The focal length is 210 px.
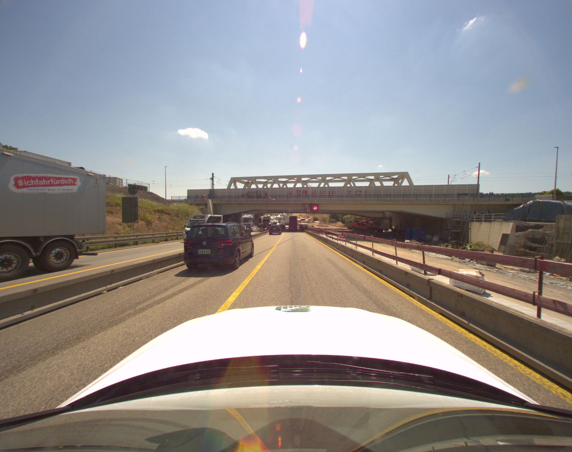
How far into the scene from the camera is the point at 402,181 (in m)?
54.0

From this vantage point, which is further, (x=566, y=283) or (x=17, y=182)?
(x=566, y=283)

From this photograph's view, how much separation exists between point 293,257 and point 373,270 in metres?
4.16

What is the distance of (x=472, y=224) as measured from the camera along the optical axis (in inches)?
1421

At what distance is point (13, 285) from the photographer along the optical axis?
5.67 m

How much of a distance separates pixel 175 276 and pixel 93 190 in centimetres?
568

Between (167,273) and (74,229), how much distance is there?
4483 millimetres

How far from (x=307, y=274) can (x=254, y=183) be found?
194 ft

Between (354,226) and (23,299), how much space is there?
70.9 m

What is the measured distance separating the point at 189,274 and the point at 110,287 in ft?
6.67

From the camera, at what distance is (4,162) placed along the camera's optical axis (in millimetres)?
5963

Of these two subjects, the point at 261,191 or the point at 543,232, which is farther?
the point at 261,191

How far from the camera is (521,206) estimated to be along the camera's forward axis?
35858 millimetres

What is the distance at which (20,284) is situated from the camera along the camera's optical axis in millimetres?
5742

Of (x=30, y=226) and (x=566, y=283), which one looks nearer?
(x=30, y=226)

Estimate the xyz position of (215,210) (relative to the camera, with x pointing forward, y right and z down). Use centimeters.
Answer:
(5138, -1800, -326)

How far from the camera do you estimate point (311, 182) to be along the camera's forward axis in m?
69.0

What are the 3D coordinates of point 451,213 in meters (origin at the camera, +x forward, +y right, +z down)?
(40.38, 30.46, -2.14)

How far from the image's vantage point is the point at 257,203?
157 ft

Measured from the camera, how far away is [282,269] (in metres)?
7.45

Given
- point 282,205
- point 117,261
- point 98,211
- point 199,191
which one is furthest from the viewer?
point 199,191

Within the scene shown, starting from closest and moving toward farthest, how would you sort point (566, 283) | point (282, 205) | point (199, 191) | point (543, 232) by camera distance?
point (566, 283) → point (543, 232) → point (282, 205) → point (199, 191)

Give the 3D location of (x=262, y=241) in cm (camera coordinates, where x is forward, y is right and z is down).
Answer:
(1998, -253, 157)
